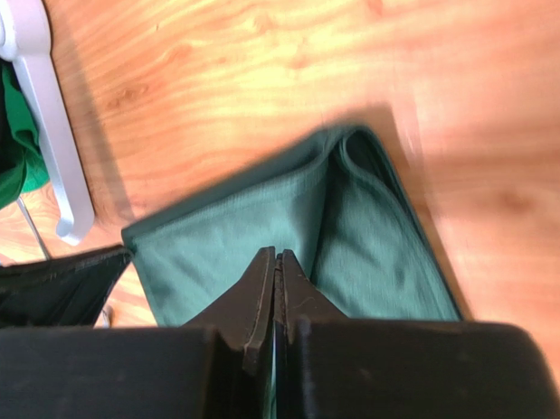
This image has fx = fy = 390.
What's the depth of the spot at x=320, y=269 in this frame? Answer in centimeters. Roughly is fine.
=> 20cm
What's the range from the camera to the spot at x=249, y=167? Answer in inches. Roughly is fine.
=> 8in
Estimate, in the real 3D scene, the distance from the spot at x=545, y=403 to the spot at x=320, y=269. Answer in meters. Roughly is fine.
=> 0.17m
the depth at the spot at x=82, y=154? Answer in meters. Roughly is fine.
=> 0.33m
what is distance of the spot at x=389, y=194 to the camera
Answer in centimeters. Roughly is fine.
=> 15cm
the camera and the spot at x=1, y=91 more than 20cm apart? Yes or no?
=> Yes
